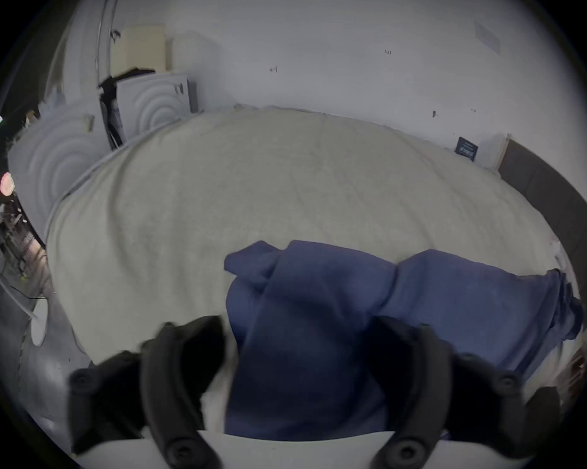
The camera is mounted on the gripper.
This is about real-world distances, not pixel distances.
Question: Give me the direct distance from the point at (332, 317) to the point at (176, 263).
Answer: around 13.0 cm

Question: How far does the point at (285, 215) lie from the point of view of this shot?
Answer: around 17.9 cm

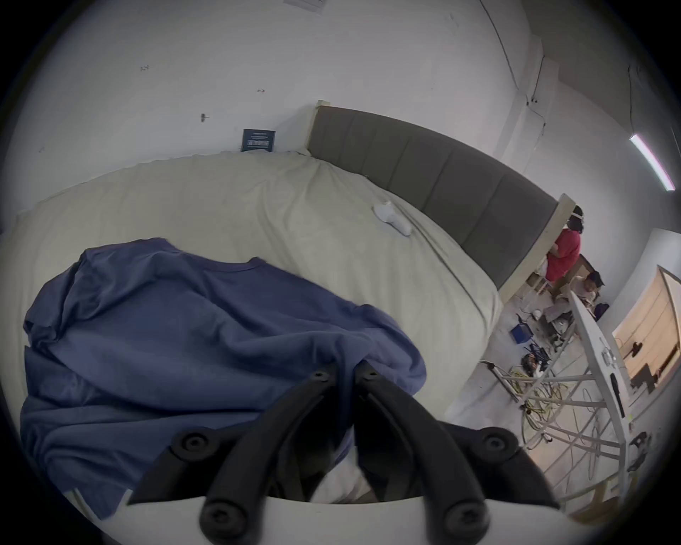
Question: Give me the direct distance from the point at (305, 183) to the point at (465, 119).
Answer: around 248.5 cm

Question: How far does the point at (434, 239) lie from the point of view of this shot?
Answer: around 50.0 cm

